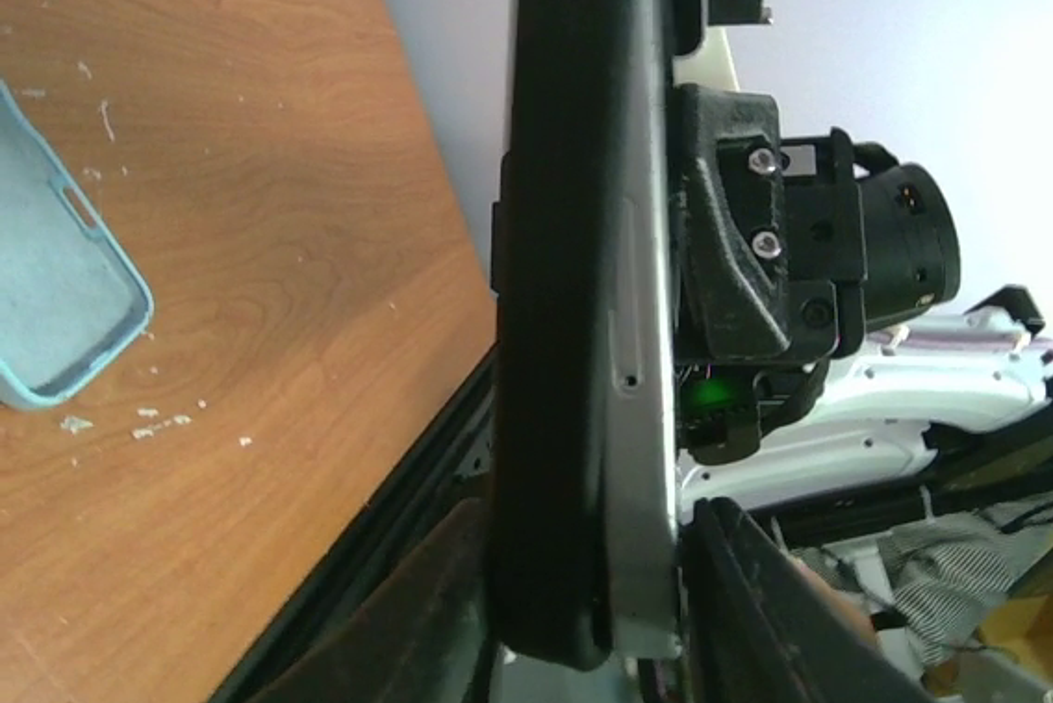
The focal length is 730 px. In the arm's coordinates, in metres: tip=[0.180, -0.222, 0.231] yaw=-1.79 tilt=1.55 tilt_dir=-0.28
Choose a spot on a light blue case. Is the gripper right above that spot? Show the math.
Light blue case: pixel (76, 301)
Going straight down, the gripper lands at: (597, 542)
Gap right in the image ≈ -0.010 m
Gap up in the image ≈ 0.178 m
Image right, in the arm's axes = (cos(yaw), sin(yaw)) = (cos(-1.79), sin(-1.79)) = (-0.217, -0.976)
Image up, in the arm's axes = (-sin(yaw), cos(yaw)) = (0.976, -0.217)
Move = gap right × image right + gap up × image up = -0.010 × (-0.217, -0.976) + 0.178 × (0.976, -0.217) = (0.176, -0.029) m
Target = tip + move = (0.180, -0.222) + (0.176, -0.029) = (0.356, -0.251) m
Length of the move = √(0.176² + (-0.029)²) = 0.178 m
Lined up (within 0.02 m)? 0.178 ≥ 0.02, so no
